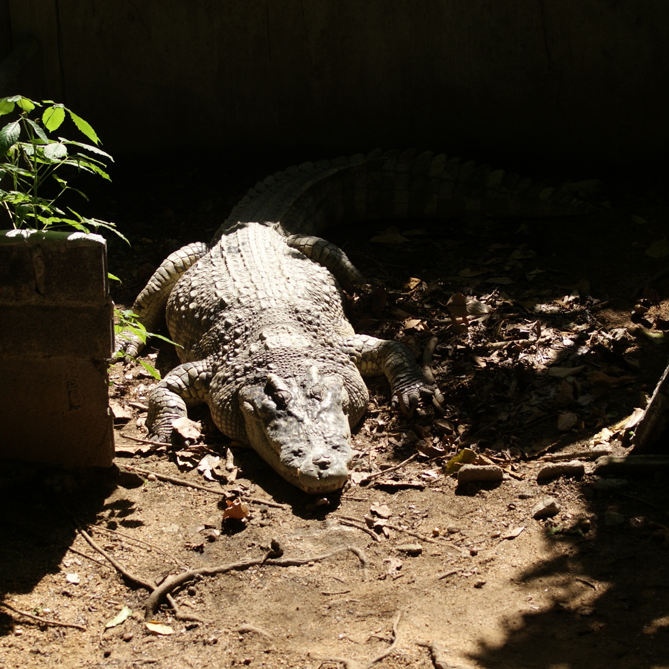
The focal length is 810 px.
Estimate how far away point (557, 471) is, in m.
3.854
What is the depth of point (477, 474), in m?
4.016
